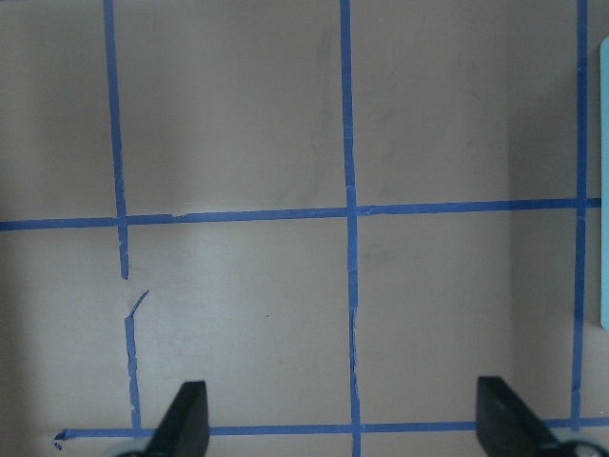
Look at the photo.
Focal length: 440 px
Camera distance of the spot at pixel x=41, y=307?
486 millimeters
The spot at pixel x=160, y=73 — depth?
458 millimeters
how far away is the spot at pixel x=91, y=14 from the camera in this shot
454 millimeters
